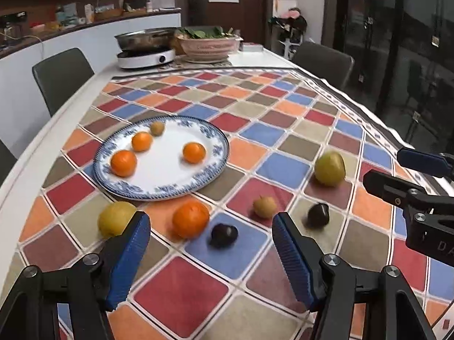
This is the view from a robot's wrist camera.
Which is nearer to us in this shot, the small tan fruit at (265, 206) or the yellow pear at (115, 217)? the yellow pear
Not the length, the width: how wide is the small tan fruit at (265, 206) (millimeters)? approx. 29 millimeters
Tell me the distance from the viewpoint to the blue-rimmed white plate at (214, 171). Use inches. approx. 12.0 inches
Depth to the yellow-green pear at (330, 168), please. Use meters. approx. 0.273 meters
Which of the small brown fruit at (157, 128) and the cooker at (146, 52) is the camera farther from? the cooker
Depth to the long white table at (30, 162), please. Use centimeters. approx. 34.8 centimeters
